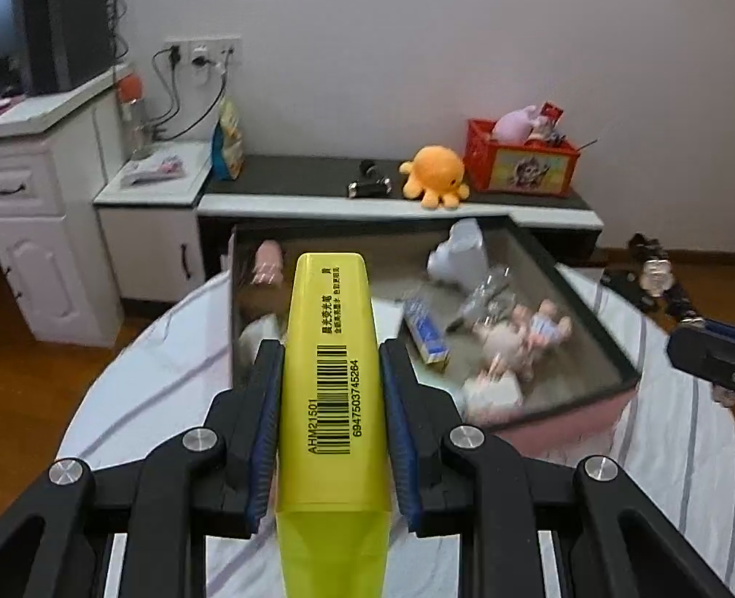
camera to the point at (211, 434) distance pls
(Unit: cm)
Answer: 8.1 cm
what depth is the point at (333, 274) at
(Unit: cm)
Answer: 13.9 cm
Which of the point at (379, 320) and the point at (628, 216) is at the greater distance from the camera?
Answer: the point at (628, 216)
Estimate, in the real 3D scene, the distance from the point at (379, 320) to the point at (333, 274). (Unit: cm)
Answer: 22.0 cm
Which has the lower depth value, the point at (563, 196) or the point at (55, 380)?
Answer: the point at (55, 380)
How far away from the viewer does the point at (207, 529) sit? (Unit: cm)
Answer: 6.9 cm
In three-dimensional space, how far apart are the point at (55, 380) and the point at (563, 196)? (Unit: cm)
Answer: 165.5 cm
